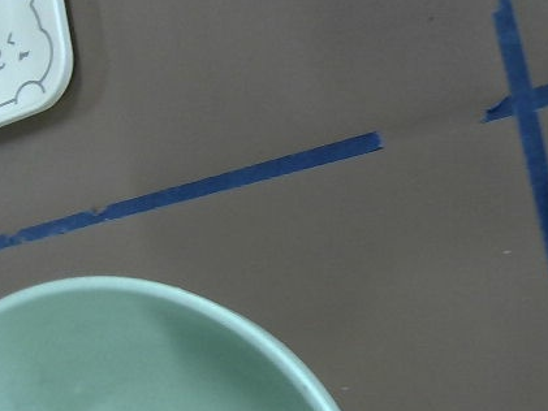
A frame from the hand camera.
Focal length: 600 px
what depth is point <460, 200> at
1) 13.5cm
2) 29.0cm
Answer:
2) 29.0cm
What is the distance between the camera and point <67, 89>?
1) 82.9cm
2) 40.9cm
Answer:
2) 40.9cm
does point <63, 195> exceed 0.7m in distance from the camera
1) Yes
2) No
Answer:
2) No
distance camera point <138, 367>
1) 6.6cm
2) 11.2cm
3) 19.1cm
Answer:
3) 19.1cm
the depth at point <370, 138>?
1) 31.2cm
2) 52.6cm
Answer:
1) 31.2cm
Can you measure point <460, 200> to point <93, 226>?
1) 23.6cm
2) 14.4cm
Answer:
1) 23.6cm
